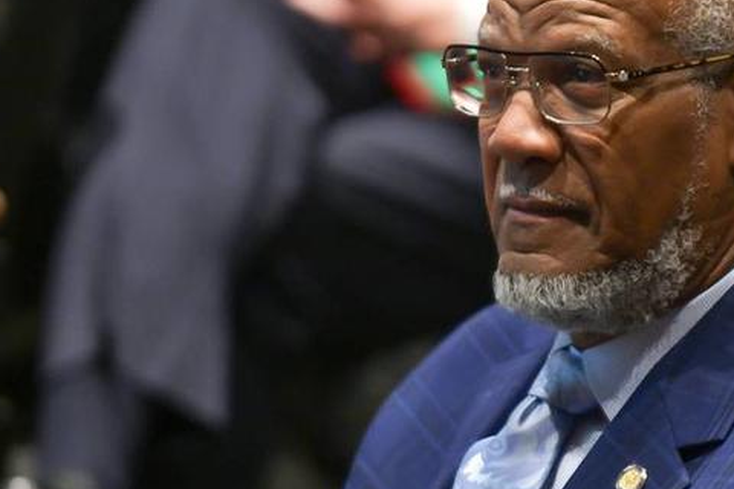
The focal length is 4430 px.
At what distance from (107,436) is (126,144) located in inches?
17.2

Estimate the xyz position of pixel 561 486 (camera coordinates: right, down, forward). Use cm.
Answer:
(12, 15, 271)

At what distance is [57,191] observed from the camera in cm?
585

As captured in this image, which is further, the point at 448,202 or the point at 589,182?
the point at 448,202

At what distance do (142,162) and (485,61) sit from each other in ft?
8.14

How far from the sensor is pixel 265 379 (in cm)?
531

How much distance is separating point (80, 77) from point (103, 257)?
3.69 ft

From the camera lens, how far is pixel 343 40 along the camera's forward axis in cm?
549

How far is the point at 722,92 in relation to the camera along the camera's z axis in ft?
8.73

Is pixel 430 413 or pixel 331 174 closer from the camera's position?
pixel 430 413

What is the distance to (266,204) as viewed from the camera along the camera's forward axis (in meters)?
5.23

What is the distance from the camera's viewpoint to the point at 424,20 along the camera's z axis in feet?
16.6

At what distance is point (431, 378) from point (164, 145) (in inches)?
86.4

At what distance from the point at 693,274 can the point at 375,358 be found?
2723 mm

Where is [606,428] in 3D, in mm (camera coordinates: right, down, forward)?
(143, 110, 2649)

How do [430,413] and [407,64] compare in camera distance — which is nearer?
[430,413]

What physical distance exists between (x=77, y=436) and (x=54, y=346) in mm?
139

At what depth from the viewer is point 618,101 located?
2665mm

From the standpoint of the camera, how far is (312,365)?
5.45 meters

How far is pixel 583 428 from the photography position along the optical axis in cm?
278

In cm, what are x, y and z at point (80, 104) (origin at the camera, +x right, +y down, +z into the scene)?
(-41, -20, 631)
